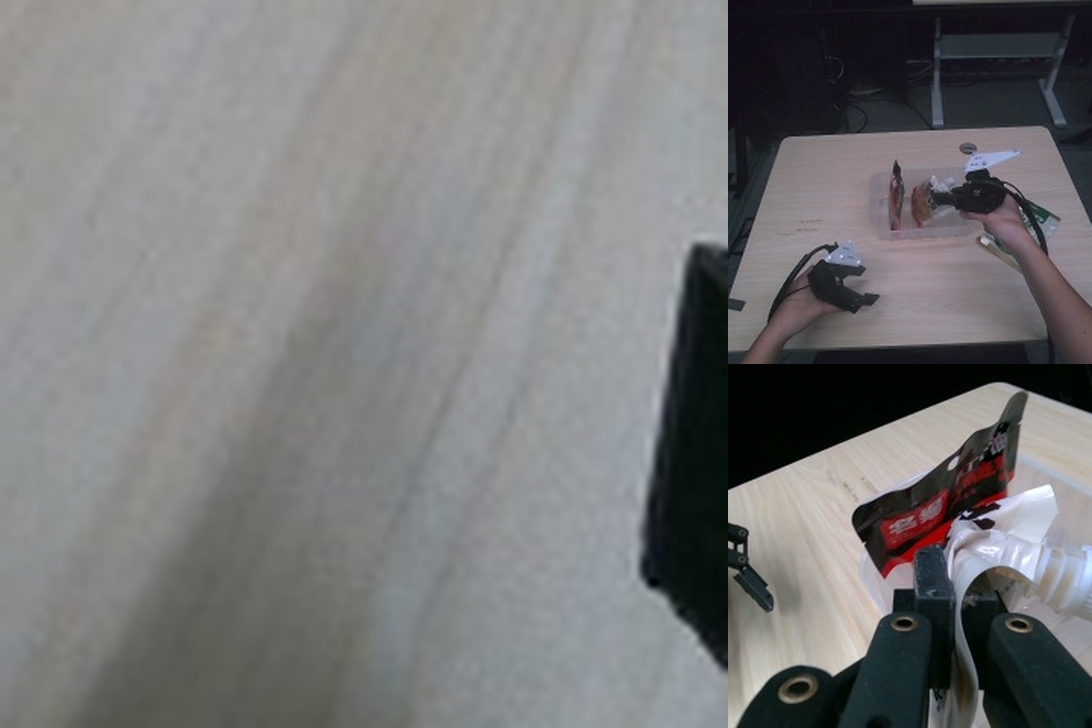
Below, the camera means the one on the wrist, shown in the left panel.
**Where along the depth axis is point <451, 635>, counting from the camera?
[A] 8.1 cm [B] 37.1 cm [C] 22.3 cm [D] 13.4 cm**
D

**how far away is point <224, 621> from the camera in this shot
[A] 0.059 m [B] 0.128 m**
B

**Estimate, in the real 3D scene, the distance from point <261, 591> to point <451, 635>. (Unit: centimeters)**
1.6 cm

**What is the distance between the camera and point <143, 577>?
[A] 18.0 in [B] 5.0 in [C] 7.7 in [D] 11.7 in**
B

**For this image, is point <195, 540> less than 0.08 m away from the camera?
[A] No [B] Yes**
A

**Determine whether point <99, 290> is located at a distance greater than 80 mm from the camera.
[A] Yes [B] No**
A

